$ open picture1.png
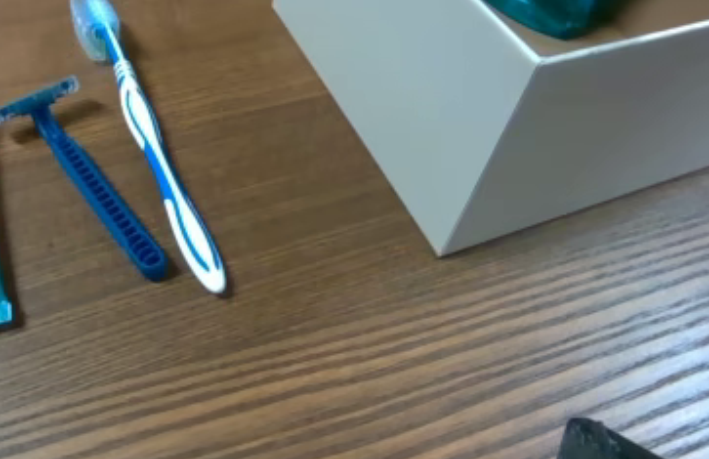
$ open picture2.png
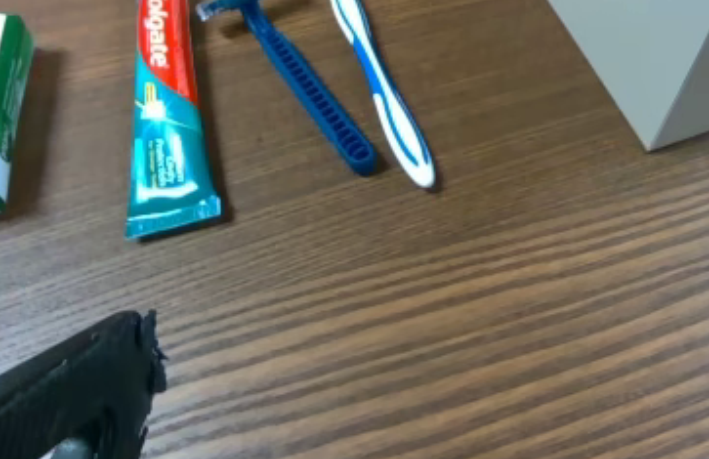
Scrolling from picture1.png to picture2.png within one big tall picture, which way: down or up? Down
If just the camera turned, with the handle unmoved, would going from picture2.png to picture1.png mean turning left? No
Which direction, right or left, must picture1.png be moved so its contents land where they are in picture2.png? Right
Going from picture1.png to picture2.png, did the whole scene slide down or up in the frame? Up
